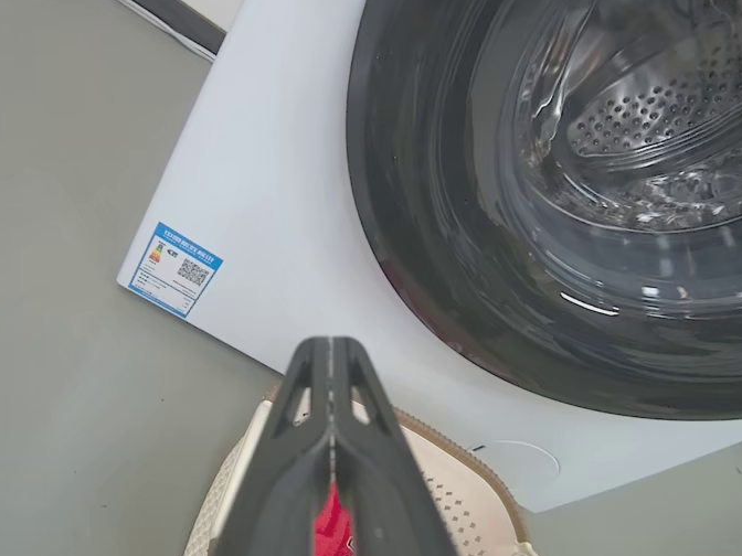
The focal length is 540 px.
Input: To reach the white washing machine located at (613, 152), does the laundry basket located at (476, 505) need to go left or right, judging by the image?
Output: Right.
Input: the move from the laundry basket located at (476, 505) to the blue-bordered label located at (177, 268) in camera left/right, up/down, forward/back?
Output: 29.8cm to the left, 24.1cm up, 1.4cm back.
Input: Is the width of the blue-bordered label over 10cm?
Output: No.
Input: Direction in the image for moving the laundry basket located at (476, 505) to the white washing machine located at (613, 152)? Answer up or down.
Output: Up.
